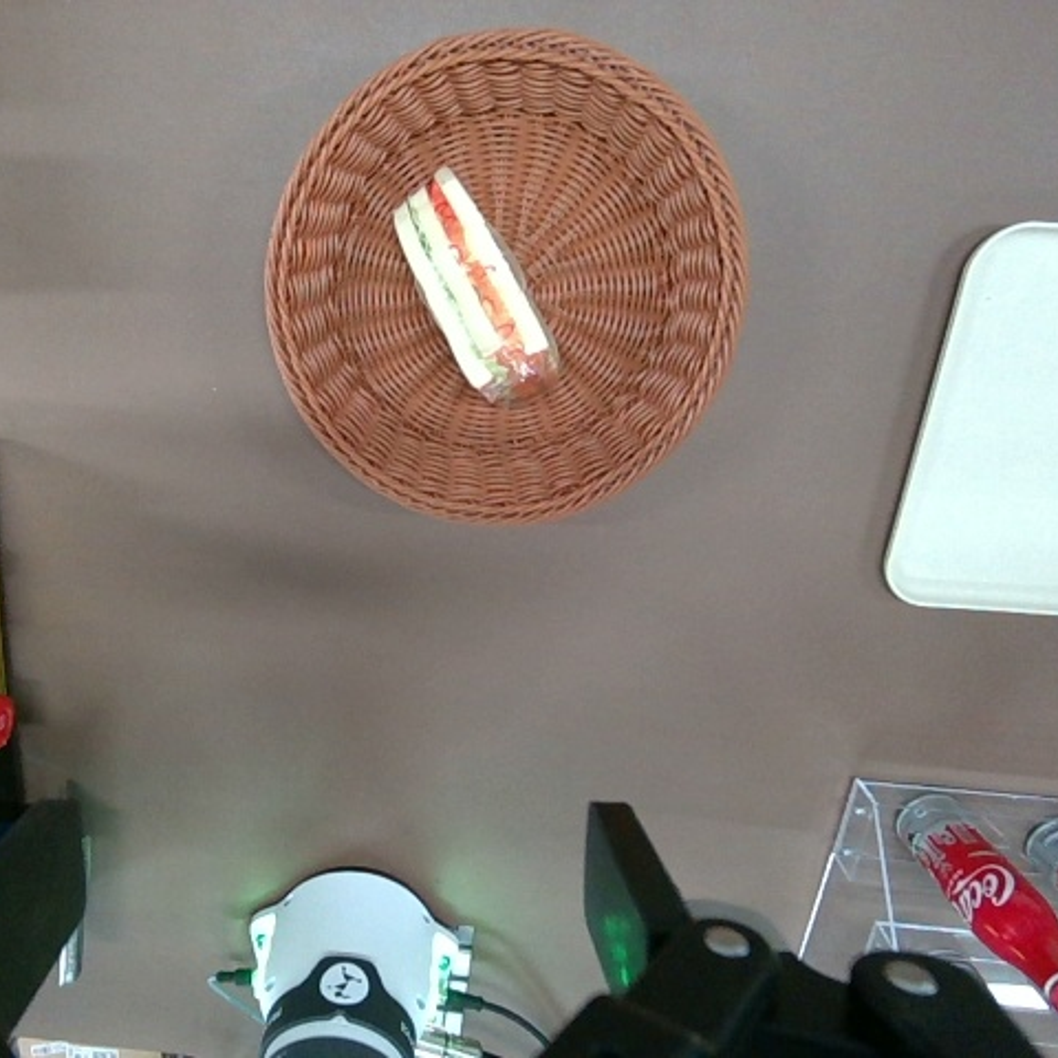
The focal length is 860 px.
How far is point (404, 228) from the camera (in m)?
0.530
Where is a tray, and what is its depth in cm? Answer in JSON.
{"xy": [1017, 422], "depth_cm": 58.3}
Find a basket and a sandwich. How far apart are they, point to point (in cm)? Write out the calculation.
Basket: at (620, 331), depth: about 56.9 cm
Sandwich: at (470, 289), depth: about 48.9 cm
Difference across the image: about 10.6 cm
Depth difference = 56.9 - 48.9 = 8.0 cm
Straight-line distance = sqrt(difference across the image^2 + depth difference^2) = sqrt(10.6^2 + 8.0^2) = 13.3 cm
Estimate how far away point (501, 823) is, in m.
0.731
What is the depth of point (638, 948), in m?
0.115
